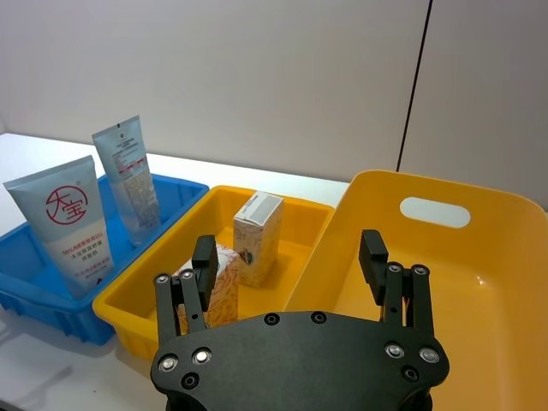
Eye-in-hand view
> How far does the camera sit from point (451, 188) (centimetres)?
~39.0 cm
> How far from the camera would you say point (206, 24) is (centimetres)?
~55.2 cm
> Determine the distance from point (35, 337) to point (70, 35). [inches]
~22.3 in
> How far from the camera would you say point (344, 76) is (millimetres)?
~530 mm
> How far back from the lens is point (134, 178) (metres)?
~0.411 m
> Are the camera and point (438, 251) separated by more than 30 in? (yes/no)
No
